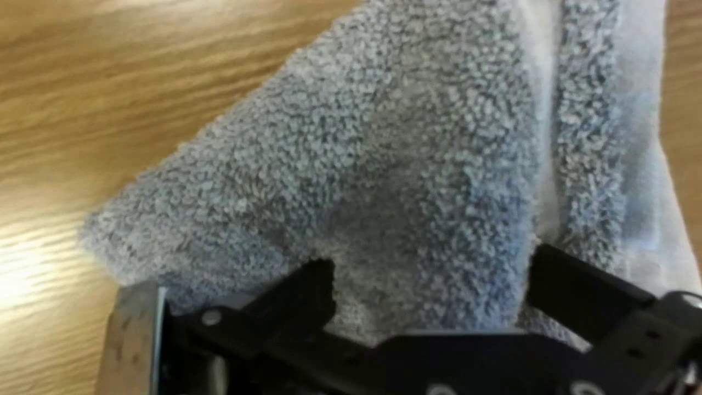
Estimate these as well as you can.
Prompt: Need depth of the towel near <307, 142> from the camera. No need to be exact.
Response: 12 centimeters, roughly.

Prompt: Please verify whether the lens is less than 20 centimeters from point <434, 24>.
Response: yes

Prompt: what depth is point <341, 125> at
No need to be exact.
Response: It's 12 centimeters away.

Prompt: the camera and point <63, 116> more than 30 centimeters apart?
Response: no

